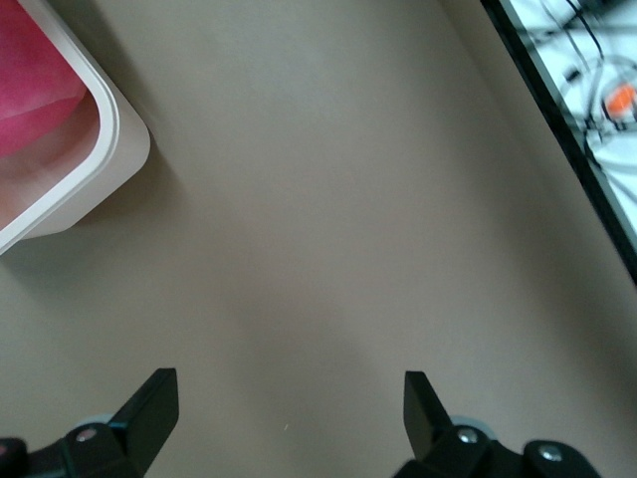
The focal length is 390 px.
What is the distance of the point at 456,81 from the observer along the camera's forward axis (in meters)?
0.479

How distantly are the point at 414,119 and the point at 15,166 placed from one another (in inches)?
19.94

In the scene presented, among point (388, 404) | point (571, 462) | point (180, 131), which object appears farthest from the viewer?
point (388, 404)

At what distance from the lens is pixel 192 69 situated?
47.6cm

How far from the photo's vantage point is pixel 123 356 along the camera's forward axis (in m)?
0.507

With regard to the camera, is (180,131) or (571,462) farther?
(180,131)

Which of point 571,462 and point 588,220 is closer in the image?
point 571,462

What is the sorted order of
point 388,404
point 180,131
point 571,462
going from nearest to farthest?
point 571,462 < point 180,131 < point 388,404

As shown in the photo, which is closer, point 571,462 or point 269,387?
point 571,462

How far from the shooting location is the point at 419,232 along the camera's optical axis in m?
0.496

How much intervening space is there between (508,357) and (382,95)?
0.380 meters

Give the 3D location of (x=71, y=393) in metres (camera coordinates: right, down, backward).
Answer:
(-0.335, 0.205, -0.511)

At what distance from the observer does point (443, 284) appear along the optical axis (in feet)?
1.645

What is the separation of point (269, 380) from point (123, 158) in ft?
1.062

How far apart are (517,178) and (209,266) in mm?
411

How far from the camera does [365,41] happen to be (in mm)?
474

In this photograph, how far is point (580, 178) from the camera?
0.440m

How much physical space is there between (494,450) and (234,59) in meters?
0.492

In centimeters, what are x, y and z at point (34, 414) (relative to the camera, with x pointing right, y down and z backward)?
(-38.5, 23.4, -51.3)

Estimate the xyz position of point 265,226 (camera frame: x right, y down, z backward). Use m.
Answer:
(-0.071, -0.018, -0.494)

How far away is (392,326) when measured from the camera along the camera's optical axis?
50.6cm

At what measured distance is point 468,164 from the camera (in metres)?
0.489

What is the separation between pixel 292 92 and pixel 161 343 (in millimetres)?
366
